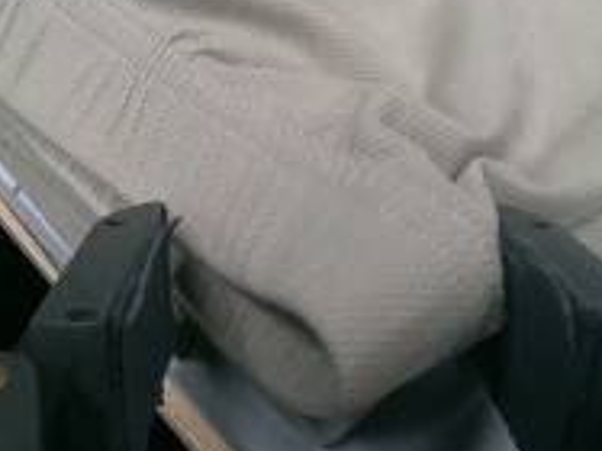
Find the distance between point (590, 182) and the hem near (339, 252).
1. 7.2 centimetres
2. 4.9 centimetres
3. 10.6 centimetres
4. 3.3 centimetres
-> 2.
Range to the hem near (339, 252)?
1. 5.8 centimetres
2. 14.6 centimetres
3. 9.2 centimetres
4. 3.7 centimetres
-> 3.
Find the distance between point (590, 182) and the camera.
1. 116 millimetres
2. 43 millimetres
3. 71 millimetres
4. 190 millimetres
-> 1.
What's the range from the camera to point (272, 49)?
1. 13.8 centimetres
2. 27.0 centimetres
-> 1.
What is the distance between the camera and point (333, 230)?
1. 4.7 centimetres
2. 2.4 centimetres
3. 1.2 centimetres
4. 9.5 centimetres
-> 4.
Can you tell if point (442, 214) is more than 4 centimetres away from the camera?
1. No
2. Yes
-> 2.
